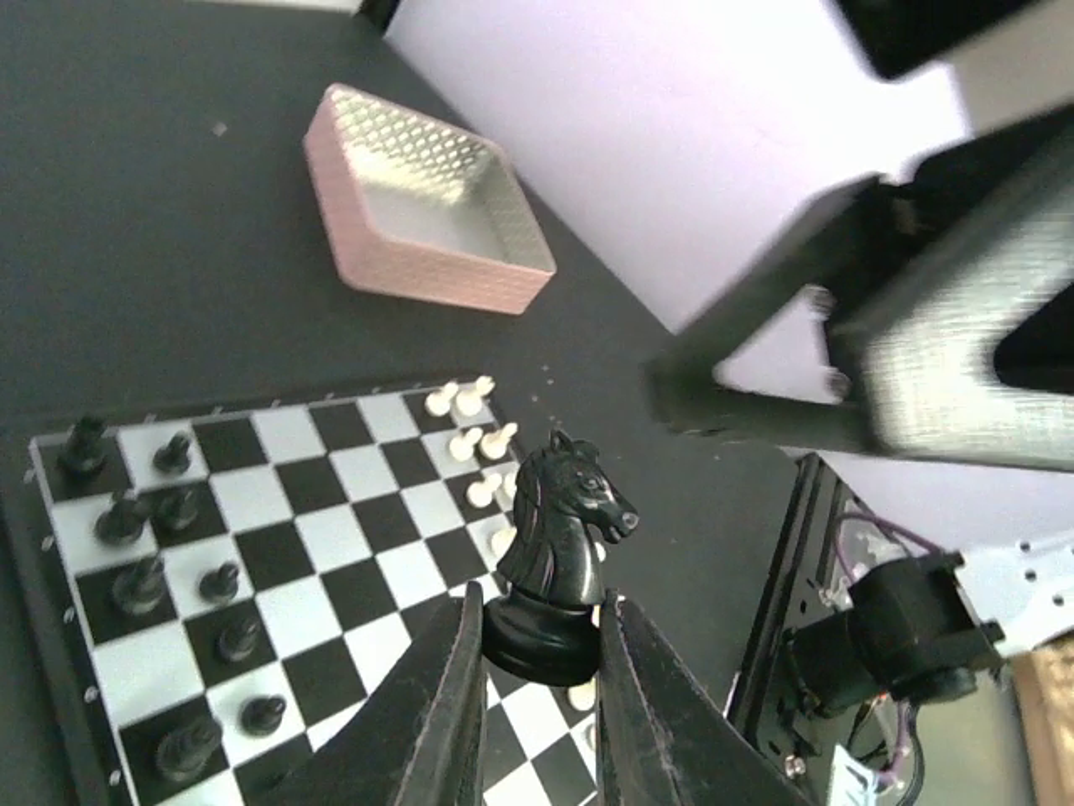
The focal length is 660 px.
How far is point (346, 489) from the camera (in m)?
0.355
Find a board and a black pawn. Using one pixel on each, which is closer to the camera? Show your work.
Board: pixel (341, 512), depth ~ 34.5 cm
Black pawn: pixel (185, 751), depth ~ 24.3 cm
Comparison: 24.3 < 34.5
Answer: black pawn
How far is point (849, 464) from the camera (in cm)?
75.4
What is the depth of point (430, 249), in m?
0.466
